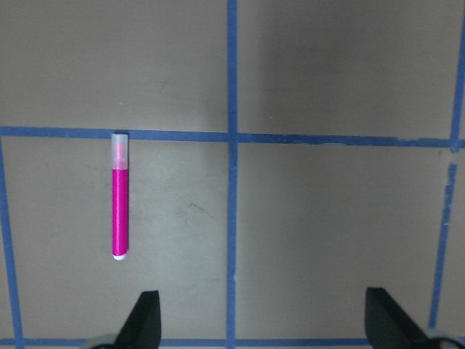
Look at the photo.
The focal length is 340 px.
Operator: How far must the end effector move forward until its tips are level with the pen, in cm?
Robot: 19.8 cm.
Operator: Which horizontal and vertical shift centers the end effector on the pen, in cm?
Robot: Left 13.5 cm / up 0.2 cm.
